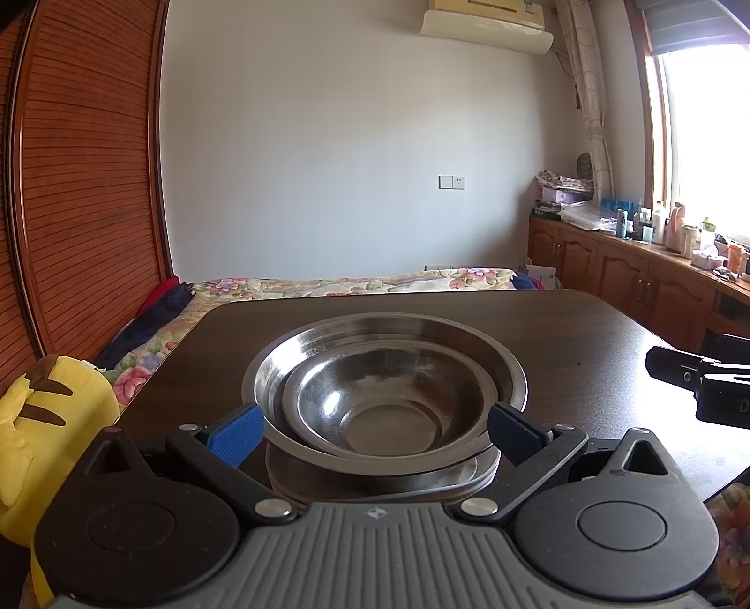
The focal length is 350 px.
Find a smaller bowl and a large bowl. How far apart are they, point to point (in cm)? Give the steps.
Smaller bowl: at (386, 398), depth ≈ 25.2 cm
Large bowl: at (266, 375), depth ≈ 21.5 cm
Offset in the image plane ≈ 8.0 cm
Depth offset = 25.2 - 21.5 = 3.7 cm
Distance = √(offset in the image plane² + depth offset²) = √(8.0² + 3.7²) = 8.8 cm
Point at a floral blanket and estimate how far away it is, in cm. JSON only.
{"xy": [141, 362], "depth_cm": 71.9}
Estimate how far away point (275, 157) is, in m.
1.879
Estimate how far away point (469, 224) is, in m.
2.155
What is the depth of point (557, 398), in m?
0.301
